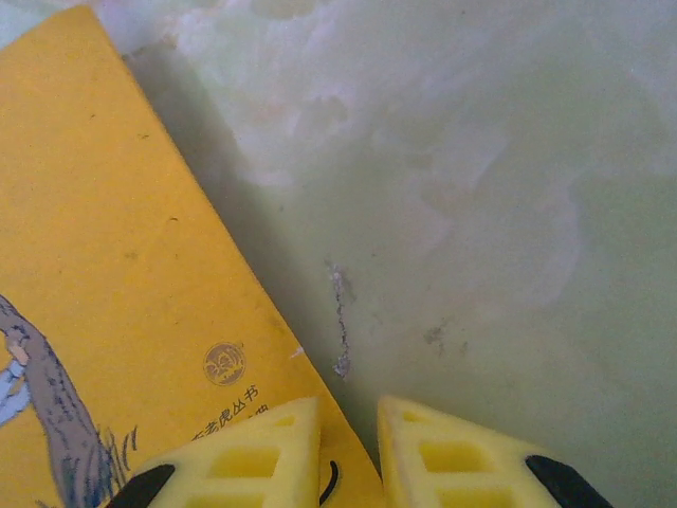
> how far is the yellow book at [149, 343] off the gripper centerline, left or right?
46 millimeters to the left
